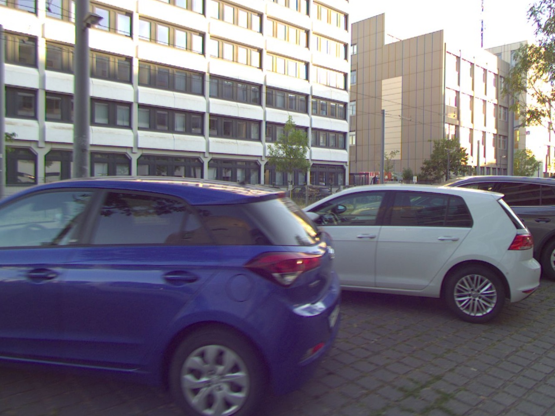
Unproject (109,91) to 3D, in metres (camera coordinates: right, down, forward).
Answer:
(-11.59, -7.81, 30.67)

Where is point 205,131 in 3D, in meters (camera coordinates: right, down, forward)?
(-5.84, -6.03, 35.87)

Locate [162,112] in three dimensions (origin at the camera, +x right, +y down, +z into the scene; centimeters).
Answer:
(-953, -769, 3662)

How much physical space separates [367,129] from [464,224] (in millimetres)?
62812

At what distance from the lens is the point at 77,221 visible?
304cm

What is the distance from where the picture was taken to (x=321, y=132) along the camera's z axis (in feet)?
149

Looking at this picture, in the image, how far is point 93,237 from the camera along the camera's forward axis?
2925 mm

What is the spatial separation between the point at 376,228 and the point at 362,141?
63.2 m

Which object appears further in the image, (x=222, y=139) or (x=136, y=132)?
(x=222, y=139)

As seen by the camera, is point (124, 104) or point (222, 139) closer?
point (124, 104)

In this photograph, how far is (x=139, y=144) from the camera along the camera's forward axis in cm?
3224

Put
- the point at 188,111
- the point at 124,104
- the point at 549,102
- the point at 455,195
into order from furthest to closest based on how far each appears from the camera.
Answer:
the point at 188,111, the point at 124,104, the point at 549,102, the point at 455,195

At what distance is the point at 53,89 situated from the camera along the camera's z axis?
28.7m

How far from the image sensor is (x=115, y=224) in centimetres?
294

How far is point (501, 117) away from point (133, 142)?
194 feet

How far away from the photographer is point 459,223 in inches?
190

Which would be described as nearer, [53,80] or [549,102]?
[549,102]

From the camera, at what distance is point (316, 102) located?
4446 centimetres

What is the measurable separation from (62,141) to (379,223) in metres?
28.8

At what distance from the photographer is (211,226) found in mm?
2879

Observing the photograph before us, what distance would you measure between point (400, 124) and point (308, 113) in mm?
22711

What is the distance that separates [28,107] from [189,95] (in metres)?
11.2

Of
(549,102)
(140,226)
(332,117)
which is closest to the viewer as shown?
(140,226)
